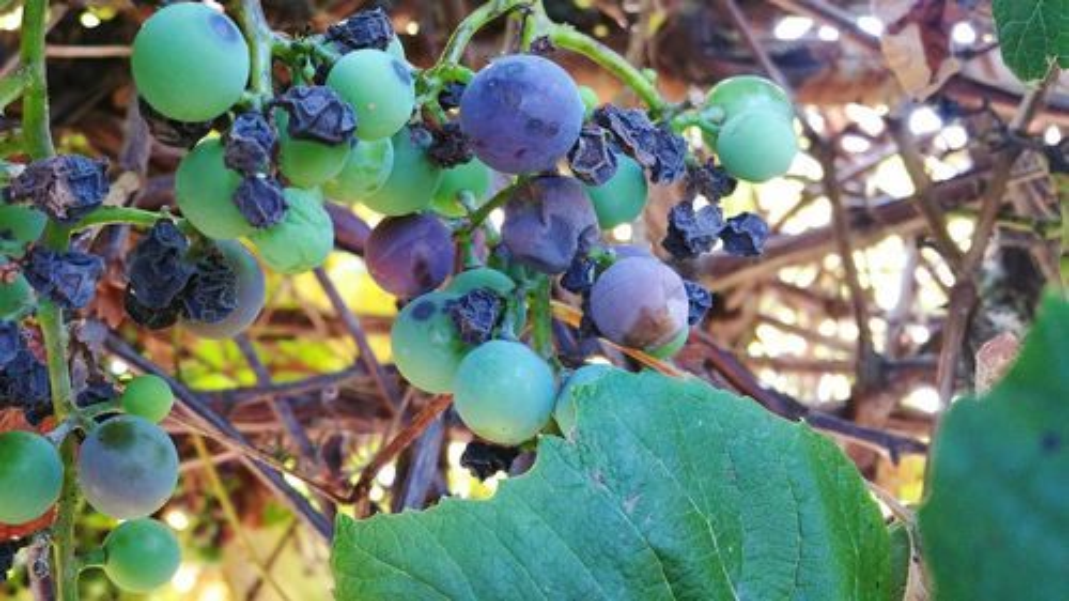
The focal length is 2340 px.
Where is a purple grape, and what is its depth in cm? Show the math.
Pixel: (522, 114)
Edge pixels: (460, 122), (582, 105)
Apparent size = √((582 - 460)² + (122 - 105)²) = 123 px
Actual size ≈ 1.5 cm
Distance = focal length · actual size / apparent size = 2340 · 1.5 / 123 = 28.5 cm
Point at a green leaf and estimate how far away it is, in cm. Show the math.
Pixel: (640, 514)
Edge pixels: (336, 544), (866, 492)
Apparent size = √((866 - 336)² + (544 - 492)²) = 533 px
Actual size ≈ 6.2 cm
Distance = focal length · actual size / apparent size = 2340 · 6.2 / 533 = 27.2 cm
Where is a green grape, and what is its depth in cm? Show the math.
Pixel: (505, 392)
Edge pixels: (473, 351), (537, 433)
Apparent size = √((537 - 473)² + (433 - 351)²) = 104 px
Actual size ≈ 1.2 cm
Distance = focal length · actual size / apparent size = 2340 · 1.2 / 104 = 27.0 cm
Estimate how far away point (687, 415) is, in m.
0.276
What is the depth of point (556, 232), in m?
0.288
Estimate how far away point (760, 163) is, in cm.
30.3
